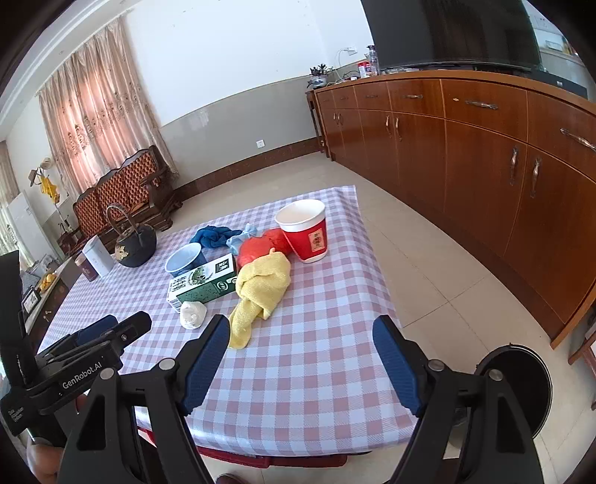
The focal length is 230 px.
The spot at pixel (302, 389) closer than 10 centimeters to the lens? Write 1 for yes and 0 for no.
0
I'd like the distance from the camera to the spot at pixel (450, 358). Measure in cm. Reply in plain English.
The spot at pixel (450, 358) sits 54.3 centimeters from the camera.
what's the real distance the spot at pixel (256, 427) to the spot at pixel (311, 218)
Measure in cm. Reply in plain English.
From the spot at pixel (256, 427) to the spot at pixel (311, 218) it is 26.1 centimeters.
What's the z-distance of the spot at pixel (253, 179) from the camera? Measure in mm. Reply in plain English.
The camera is separated from the spot at pixel (253, 179) by 2355 millimeters.
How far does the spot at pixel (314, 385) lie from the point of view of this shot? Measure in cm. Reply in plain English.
The spot at pixel (314, 385) is at a depth of 20.7 centimeters.
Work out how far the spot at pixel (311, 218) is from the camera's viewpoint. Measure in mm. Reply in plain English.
The depth of the spot at pixel (311, 218) is 303 millimeters.
